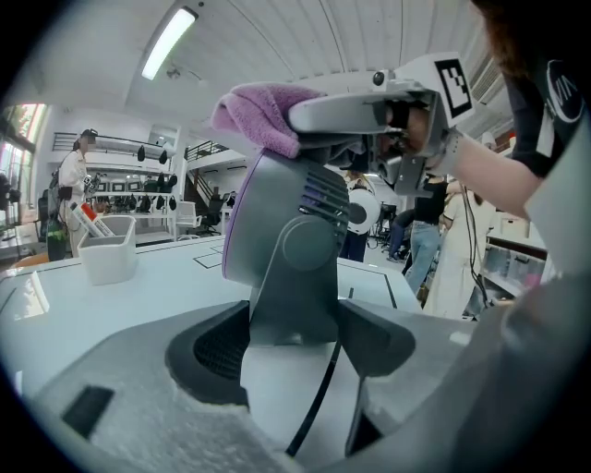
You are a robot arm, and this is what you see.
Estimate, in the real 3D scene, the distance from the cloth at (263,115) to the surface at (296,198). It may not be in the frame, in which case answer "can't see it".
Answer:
7.7 cm
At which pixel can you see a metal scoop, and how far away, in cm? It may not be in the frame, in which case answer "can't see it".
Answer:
can't see it
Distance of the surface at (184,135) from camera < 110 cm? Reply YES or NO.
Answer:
NO
